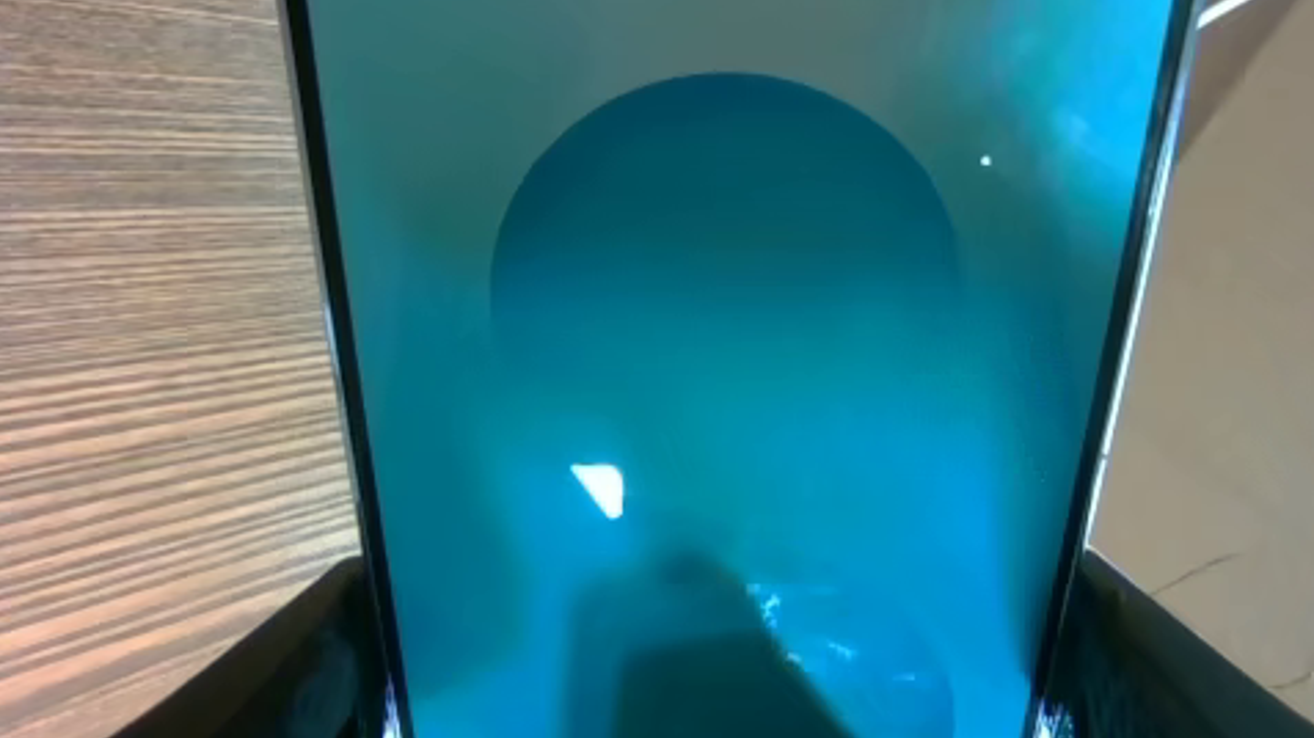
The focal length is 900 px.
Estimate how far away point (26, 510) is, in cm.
22.5
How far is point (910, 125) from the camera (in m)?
0.069
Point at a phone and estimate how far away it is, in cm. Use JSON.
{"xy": [736, 42], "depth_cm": 6.6}
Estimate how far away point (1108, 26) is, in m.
0.068
